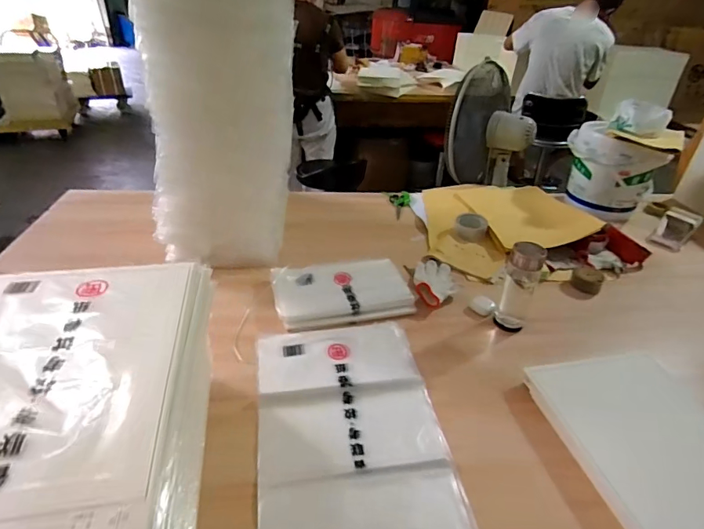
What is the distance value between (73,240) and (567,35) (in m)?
2.33

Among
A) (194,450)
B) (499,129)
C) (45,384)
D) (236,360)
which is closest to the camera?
(45,384)

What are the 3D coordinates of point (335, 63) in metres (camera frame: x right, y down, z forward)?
(-0.080, -1.003, 2.202)

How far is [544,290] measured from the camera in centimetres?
105.2

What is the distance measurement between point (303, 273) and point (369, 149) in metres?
1.99

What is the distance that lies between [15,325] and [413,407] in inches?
22.48

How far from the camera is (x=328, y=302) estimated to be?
0.94 meters

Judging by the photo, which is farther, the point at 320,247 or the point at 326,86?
the point at 326,86

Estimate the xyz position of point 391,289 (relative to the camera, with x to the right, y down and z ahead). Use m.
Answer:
(0.087, 0.054, 0.970)

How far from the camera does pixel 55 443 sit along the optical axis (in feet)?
1.26

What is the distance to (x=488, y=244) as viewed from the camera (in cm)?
118.2

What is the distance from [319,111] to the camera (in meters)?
2.26

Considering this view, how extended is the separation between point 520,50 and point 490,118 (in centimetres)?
122.4

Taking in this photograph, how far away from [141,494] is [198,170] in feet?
2.31

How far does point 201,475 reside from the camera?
624 millimetres

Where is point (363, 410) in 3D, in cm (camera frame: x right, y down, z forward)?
(1.9, 24.6, 74.2)

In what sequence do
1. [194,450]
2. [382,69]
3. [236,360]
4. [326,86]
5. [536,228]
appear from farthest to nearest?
[382,69], [326,86], [536,228], [236,360], [194,450]

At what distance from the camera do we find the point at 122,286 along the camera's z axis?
1.889 feet

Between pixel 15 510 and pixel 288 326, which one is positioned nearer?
pixel 15 510

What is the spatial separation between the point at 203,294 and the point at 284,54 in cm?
51.2

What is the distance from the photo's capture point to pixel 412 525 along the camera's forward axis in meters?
0.59

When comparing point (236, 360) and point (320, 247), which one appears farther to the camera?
point (320, 247)

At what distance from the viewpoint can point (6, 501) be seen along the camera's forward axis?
0.34 metres
